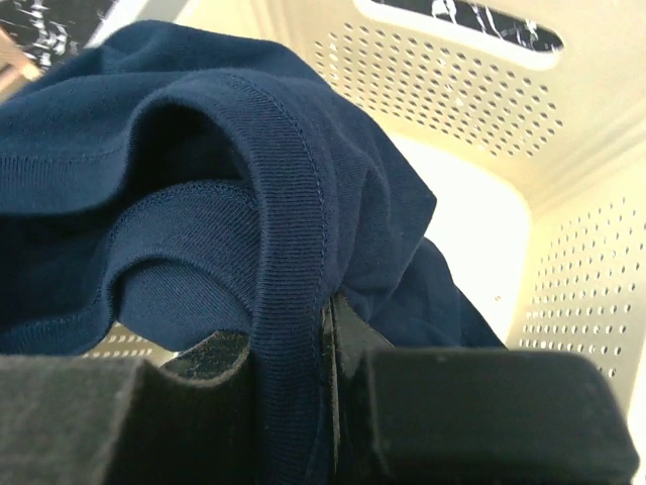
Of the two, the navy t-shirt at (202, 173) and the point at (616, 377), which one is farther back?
The point at (616, 377) is further.
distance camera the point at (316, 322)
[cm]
It's 9.4 centimeters away.
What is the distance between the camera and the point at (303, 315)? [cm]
I'd say 9.0 centimeters.
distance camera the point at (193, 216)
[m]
Roughly 0.101 meters from the viewpoint.
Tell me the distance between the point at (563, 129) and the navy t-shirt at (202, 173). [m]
Best guess: 0.234 meters.
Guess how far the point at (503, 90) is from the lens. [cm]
The camera is 24.6 centimeters from the point at (503, 90).
